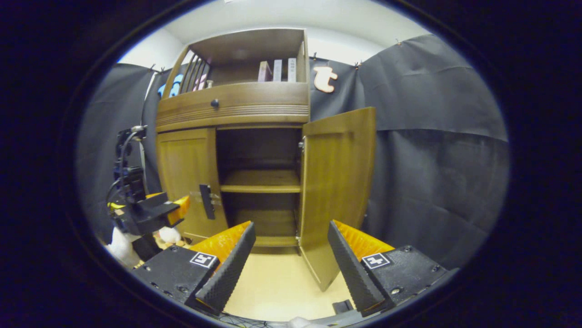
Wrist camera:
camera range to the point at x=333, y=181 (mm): 264
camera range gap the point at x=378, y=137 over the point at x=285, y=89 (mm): 471
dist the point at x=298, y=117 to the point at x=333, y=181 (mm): 239
